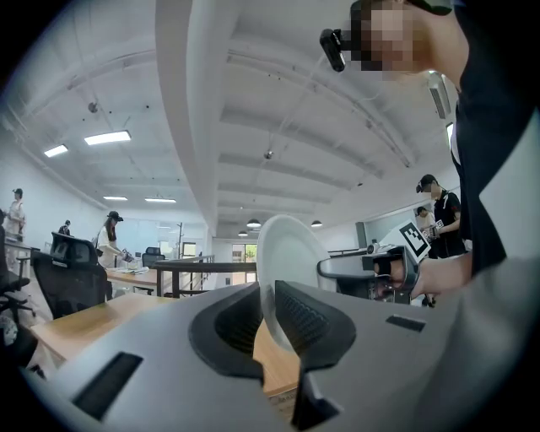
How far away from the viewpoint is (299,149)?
3.34 meters

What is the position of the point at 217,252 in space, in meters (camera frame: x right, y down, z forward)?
(-2.882, 1.966, 6.711)

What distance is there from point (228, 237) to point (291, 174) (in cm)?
491.0

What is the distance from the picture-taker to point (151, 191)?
13.872ft

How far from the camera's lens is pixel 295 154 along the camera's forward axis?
11.592 feet

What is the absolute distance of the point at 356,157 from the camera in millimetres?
3429

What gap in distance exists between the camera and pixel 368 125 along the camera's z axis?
2.01 meters

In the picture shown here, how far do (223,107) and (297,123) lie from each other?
163.6 cm

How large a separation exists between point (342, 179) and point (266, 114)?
3987 mm

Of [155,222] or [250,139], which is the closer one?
[250,139]

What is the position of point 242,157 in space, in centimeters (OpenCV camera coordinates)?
(-80.1, -182.8, 362.5)

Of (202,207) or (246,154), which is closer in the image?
(202,207)

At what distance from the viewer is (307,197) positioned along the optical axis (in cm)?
582.3

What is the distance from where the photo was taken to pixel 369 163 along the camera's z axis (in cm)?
355.1

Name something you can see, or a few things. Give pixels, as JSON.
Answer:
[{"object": "container", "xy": [287, 270]}]

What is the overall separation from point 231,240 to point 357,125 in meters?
7.13

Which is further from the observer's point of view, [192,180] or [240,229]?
[240,229]

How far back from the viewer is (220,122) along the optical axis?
7.575ft
